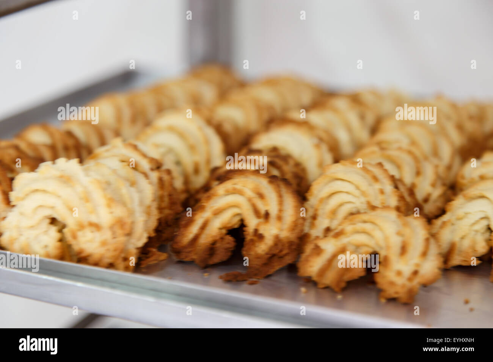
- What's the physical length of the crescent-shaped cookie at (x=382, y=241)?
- 63 mm
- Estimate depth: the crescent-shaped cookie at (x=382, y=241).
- 376 mm
